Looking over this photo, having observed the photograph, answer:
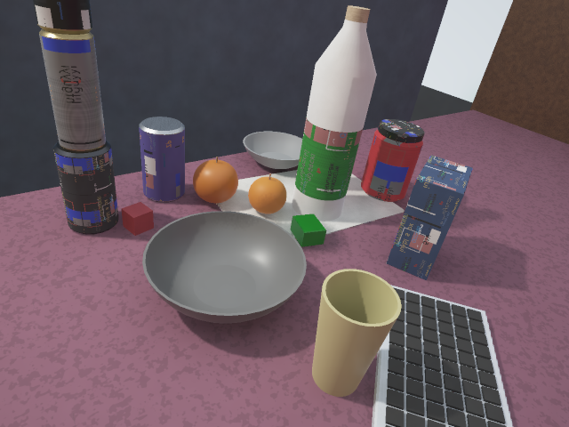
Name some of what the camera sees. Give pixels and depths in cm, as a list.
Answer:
- block (308, 229): 57.1 cm
- box (428, 215): 51.4 cm
- bowl (224, 266): 51.9 cm
- can (88, 189): 50.2 cm

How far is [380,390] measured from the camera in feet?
1.26

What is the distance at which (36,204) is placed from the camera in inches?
22.99

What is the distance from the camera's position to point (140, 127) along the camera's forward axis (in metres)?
0.58

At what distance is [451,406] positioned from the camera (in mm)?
376

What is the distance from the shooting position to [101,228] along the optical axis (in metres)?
0.54

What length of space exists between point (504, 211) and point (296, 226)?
45.3 cm

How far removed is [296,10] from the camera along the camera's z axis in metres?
1.03

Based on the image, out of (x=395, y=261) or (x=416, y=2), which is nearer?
(x=395, y=261)

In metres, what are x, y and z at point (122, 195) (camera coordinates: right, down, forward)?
(-0.262, -0.029, 0.635)

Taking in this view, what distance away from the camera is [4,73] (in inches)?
28.12

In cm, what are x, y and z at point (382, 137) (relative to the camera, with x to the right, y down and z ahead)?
(17.1, -13.3, 68.5)

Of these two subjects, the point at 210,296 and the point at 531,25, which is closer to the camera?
the point at 210,296

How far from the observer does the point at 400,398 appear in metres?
0.38

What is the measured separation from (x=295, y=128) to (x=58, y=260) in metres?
0.88

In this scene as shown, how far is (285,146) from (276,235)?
1.202 feet

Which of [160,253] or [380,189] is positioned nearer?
[160,253]

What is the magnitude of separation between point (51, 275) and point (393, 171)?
0.54 m
